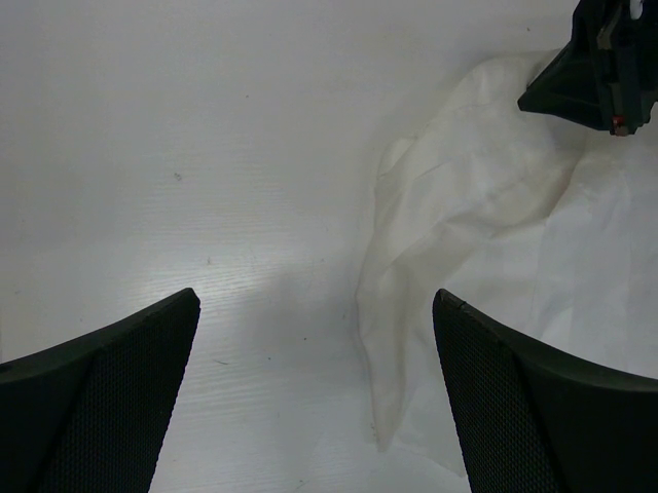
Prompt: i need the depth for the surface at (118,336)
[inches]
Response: around 3.8 in

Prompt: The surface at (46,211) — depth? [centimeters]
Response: around 34.6 cm

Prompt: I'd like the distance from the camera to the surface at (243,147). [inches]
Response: around 14.7 in

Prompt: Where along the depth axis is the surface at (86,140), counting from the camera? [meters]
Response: around 0.356 m

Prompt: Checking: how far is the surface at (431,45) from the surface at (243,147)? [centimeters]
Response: around 21.8 cm

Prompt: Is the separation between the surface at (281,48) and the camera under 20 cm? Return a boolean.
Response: false

